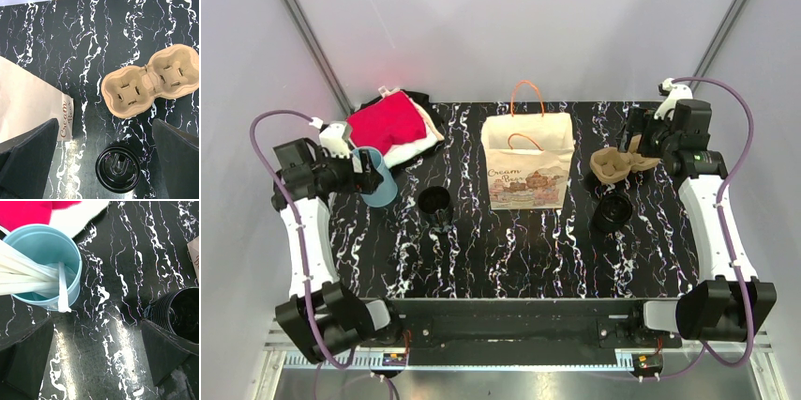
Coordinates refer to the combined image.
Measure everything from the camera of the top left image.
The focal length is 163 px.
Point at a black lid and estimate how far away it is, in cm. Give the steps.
Location: (118, 168)
Edge pixels: (102, 153), (135, 186)
Span in pixels = sqrt((135 - 102)^2 + (186 - 153)^2) = 47 px
Real span ≈ 8.9 cm
Distance from the camera = focal length * real span / span in pixels = 163 * 8.9 / 47 = 30.9 cm
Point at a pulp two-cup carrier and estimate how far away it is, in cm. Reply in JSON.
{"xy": [155, 85], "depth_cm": 33.7}
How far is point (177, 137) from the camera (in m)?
0.098
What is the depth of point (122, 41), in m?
0.448
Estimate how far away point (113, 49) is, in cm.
44.8
